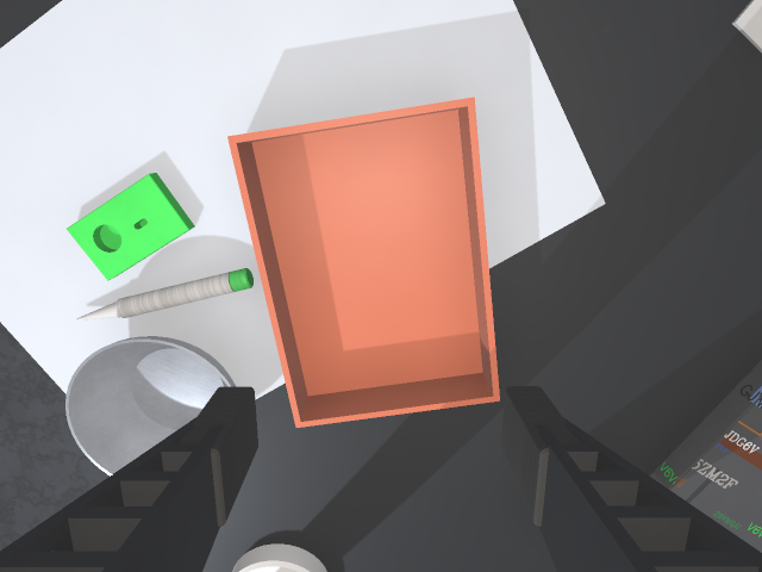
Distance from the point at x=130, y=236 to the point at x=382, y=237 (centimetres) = 17.3
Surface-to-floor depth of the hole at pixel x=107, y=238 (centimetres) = 0.9
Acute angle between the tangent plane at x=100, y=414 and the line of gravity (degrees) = 32
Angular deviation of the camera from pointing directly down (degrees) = 17
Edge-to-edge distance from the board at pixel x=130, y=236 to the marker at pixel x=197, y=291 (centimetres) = 1.5
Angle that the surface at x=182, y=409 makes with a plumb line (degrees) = 90
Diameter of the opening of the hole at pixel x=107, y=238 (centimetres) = 1.9
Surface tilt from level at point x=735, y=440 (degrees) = 0
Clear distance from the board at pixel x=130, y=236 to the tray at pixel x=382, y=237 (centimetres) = 4.9
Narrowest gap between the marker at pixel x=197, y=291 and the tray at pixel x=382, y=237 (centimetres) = 1.6
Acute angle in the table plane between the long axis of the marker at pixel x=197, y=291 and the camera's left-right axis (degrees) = 14
